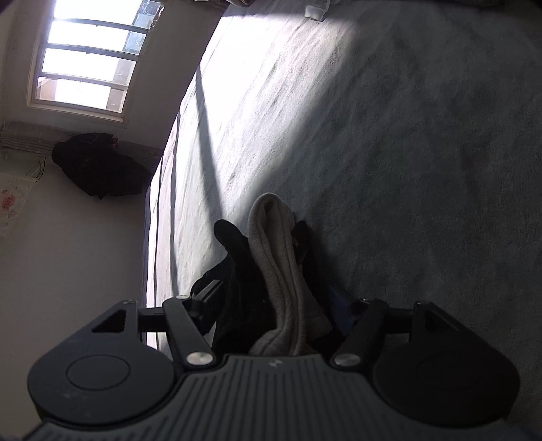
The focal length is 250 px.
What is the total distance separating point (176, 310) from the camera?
85 mm

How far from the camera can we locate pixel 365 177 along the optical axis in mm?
159

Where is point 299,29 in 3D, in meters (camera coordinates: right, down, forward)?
(0.035, -0.270, 0.270)

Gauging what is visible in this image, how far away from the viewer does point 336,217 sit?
17.7cm

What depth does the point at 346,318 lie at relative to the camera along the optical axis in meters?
0.094

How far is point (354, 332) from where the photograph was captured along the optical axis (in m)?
0.071

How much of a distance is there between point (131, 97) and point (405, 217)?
2.672 meters

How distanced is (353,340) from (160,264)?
0.891 m

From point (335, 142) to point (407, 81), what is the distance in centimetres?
7.8

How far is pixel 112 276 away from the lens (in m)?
1.753

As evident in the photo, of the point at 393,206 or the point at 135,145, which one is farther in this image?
the point at 135,145

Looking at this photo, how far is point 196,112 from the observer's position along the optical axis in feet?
2.544

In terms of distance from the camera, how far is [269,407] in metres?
0.042

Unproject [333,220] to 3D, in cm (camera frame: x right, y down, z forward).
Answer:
(4.3, -0.3, 17.9)

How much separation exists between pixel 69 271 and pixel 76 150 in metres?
1.190

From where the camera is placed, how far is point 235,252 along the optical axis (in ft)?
0.502

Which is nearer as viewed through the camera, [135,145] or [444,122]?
[444,122]

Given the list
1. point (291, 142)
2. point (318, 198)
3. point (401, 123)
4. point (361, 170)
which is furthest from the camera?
point (291, 142)

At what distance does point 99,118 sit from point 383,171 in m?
2.821

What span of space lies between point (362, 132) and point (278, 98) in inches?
6.49

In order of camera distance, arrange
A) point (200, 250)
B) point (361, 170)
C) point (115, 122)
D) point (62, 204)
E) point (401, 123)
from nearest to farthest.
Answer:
point (401, 123), point (361, 170), point (200, 250), point (62, 204), point (115, 122)

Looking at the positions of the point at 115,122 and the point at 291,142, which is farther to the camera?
the point at 115,122

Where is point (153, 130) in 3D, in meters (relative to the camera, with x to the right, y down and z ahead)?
(-1.262, -0.995, 2.293)
